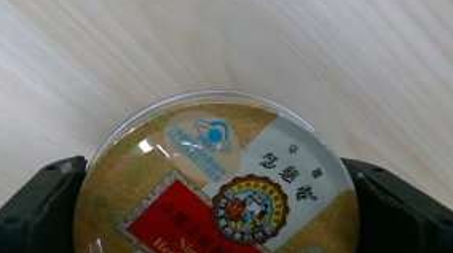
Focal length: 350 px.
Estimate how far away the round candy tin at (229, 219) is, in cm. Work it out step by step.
True size ≈ 6.1 cm
Edges: (75, 219), (358, 219)
Apparent size = 358 - 75 = 283 px
Distance = focal length * true size / apparent size = 350 * 6.1 / 283 = 7.5 cm
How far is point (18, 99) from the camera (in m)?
0.133
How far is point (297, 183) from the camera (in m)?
0.070
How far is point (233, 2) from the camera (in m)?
0.132
